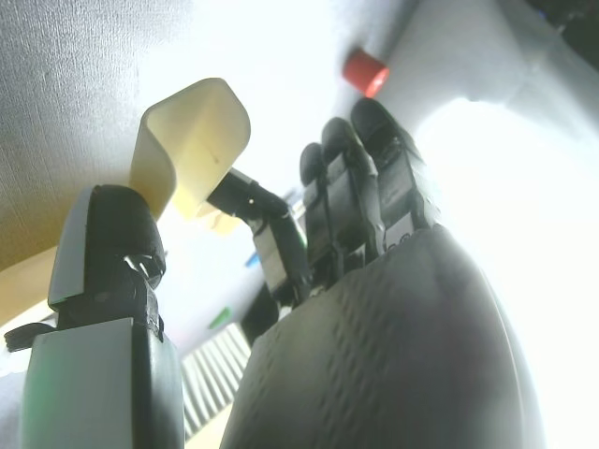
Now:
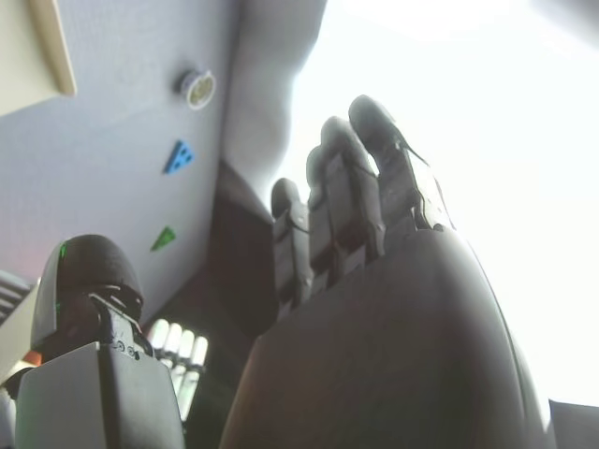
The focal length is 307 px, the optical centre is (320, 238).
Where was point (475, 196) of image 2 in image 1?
[527, 319]
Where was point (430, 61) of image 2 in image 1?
[501, 214]
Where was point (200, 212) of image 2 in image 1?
[253, 291]
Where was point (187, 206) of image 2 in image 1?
[247, 288]
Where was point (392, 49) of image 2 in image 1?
[468, 200]
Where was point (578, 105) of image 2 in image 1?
out of view
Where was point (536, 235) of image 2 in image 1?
[582, 360]
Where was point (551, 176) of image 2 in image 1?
out of view
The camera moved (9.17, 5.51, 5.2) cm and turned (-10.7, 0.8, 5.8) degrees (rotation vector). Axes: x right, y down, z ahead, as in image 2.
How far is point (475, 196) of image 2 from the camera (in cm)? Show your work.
In image 1: (527, 319)
Lens distortion: small
Corrected for the turn = (527, 319) rotated by (10.7, -0.8, -5.8) degrees = (520, 239)
Disparity in x = 520 - 475 = 45 px
Pixels from centre = 520 - 320 = 200 px
Depth = (focal length · move right - pixels from centre · move ahead) / disparity = (307 · 9.17 - 200 · 5.2) / 45 = (2815.19 - 1040) / 45 = 1775.19 / 45 = 39.4 cm
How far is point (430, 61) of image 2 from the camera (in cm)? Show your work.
In image 1: (501, 214)
Lens distortion: small
Corrected for the turn = (501, 214) rotated by (10.7, -0.8, -5.8) degrees = (496, 136)
Disparity in y = 136 - 61 = 75 px
Pixels from centre = 136 - 238 = -102 px
Depth = (focal length · move down - pixels from centre · move ahead) / disparity = (307 · 5.51 - (-102) · 5.2) / 75 = (1691.57 - (-530.4)) / 75 = 2221.97 / 75 = 29.6 cm
